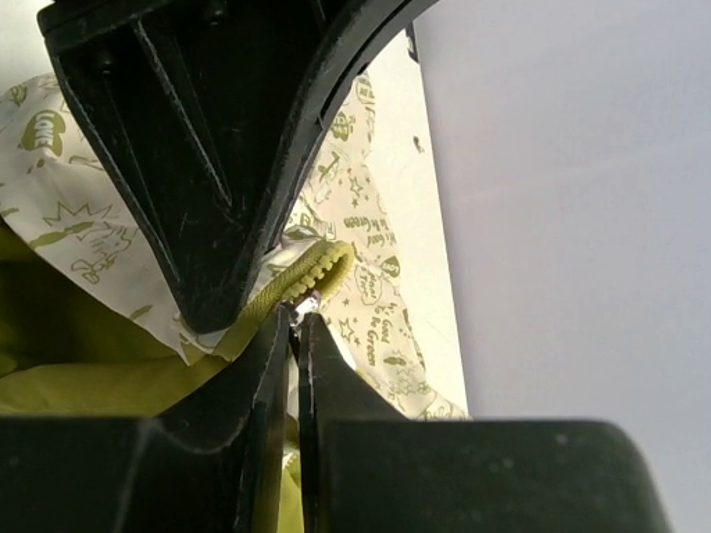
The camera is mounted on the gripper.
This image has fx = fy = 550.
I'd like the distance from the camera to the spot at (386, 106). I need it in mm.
About 757 mm

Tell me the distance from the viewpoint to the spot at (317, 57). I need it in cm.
About 11.8 cm

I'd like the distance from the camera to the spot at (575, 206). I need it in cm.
About 74.6 cm

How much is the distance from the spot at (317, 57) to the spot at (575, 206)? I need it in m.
About 0.698 m

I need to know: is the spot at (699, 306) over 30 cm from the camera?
Yes

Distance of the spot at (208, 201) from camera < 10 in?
Yes

